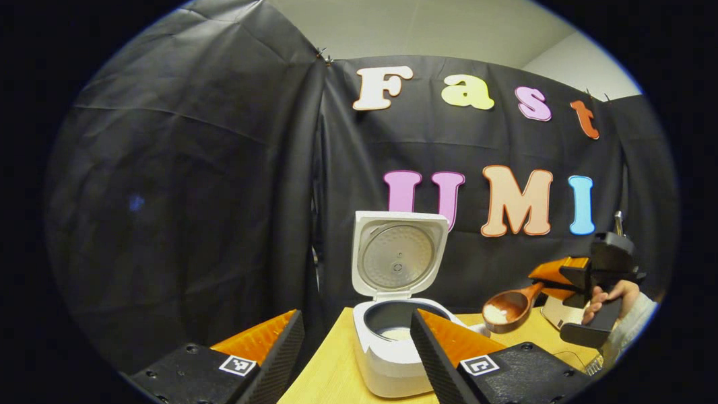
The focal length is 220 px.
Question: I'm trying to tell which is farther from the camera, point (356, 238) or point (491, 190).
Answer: Point (491, 190)

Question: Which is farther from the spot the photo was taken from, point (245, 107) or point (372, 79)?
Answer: Point (372, 79)

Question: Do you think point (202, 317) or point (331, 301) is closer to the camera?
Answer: Point (202, 317)

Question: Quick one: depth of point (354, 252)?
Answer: 46 cm

